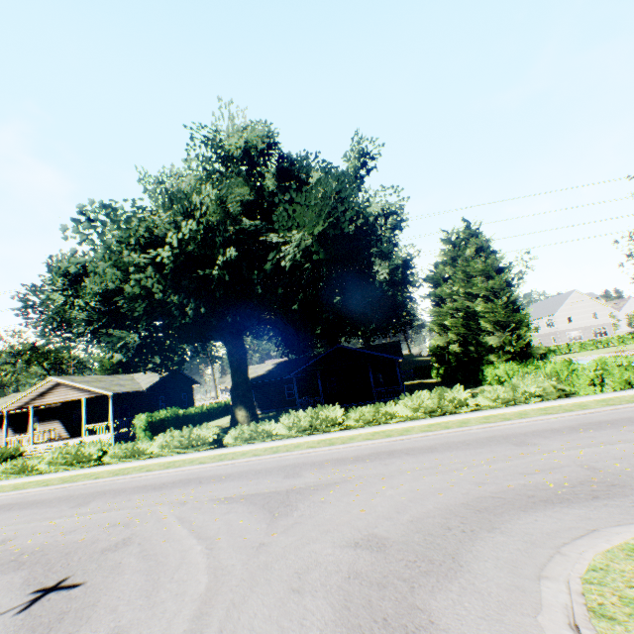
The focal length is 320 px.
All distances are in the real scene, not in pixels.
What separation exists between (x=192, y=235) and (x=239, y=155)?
9.40m

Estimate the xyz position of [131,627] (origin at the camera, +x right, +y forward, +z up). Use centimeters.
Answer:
(-286, 489, -479)

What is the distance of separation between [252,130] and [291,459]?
21.0m

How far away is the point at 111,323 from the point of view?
20922 millimetres

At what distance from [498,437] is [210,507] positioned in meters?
10.4

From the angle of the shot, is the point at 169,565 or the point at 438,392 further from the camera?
the point at 438,392

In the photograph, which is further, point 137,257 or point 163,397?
point 163,397

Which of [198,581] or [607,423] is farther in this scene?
[607,423]

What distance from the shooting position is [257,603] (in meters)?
4.98

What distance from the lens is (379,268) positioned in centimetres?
4397

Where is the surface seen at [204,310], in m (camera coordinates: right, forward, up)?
(-6.02, 16.97, 0.34)

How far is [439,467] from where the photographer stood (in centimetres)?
978

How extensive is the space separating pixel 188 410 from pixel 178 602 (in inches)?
1210

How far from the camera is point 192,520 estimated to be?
864 cm

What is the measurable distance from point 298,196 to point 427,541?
1546 cm

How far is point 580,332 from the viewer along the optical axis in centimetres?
6531

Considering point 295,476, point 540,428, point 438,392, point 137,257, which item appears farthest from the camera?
point 438,392

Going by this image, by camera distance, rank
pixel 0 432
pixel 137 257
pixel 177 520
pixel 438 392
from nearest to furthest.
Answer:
pixel 177 520, pixel 137 257, pixel 438 392, pixel 0 432

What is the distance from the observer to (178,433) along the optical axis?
18688mm

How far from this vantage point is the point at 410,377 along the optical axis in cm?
5906

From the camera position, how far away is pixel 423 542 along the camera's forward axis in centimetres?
592

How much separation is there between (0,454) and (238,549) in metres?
31.1

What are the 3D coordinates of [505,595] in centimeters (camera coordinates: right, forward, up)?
(259, 436, -383)
